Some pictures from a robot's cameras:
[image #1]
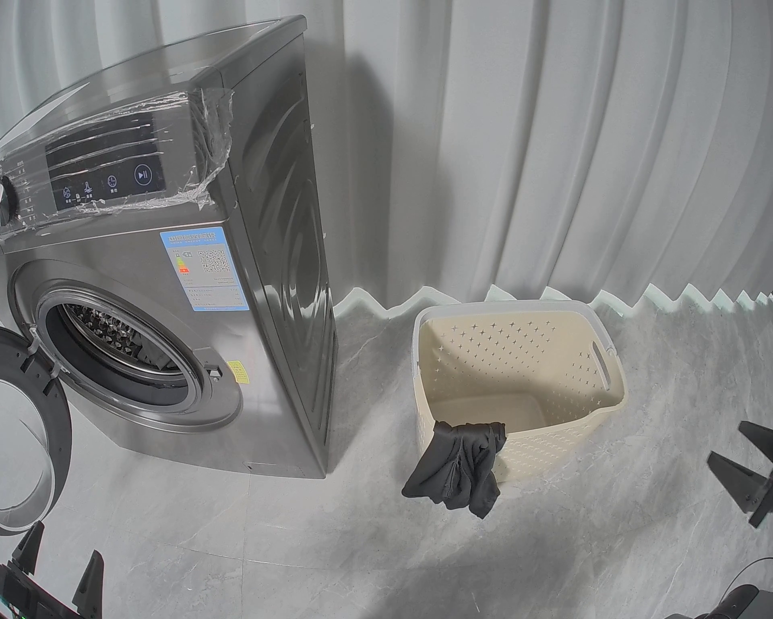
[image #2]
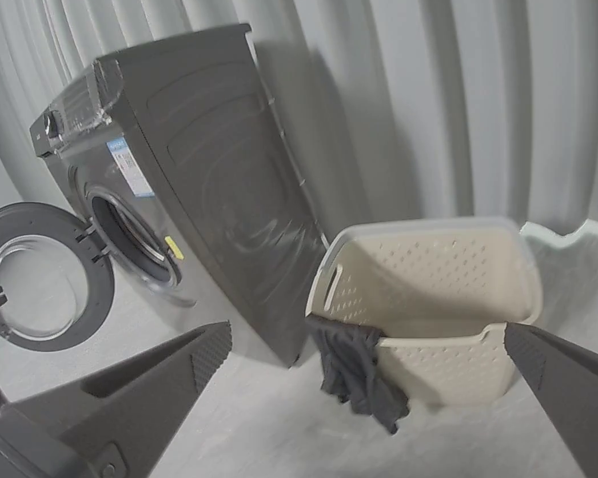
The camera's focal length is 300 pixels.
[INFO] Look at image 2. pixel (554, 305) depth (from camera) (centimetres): 61.7
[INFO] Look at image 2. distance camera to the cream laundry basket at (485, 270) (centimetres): 57.8
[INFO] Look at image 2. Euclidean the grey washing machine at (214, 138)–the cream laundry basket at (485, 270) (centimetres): 64.6
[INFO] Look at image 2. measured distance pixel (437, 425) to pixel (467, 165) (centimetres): 70.2
